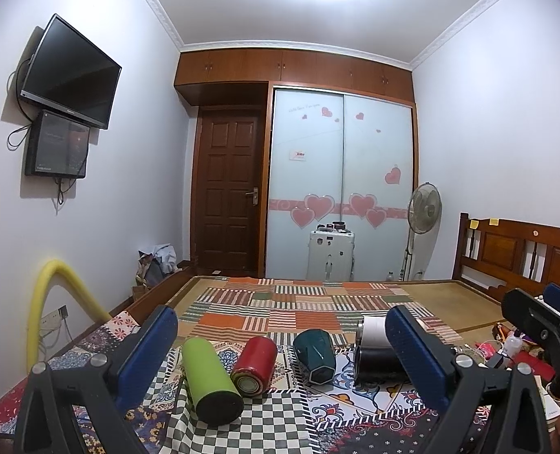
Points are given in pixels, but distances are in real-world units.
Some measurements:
Query: How much is the distance from the spot at (x=437, y=388) to the spot at (x=428, y=110)? Answer in a sentence.
Result: It comes to 2.62 m.
Query: How much is the distance from the spot at (x=295, y=423) to the spot at (x=133, y=131)? Answer in a sentence.
Result: It comes to 1.99 m.
Query: How much is the distance from the spot at (x=396, y=226) to the spot at (x=172, y=367)? Answer in a sentence.
Result: It comes to 2.37 m.
Query: quick check: the spot at (x=172, y=367) or the spot at (x=428, y=110) closer to cam? Tell me briefly.
Result: The spot at (x=172, y=367).
Query: How far is the spot at (x=101, y=217) from where the picture was taken? Tell me briefly.
Result: Depth: 1.29 m.
Query: Which has the larger depth value, the spot at (x=396, y=226) or the spot at (x=295, y=423)? Answer in a sentence.
Result: I think the spot at (x=396, y=226).
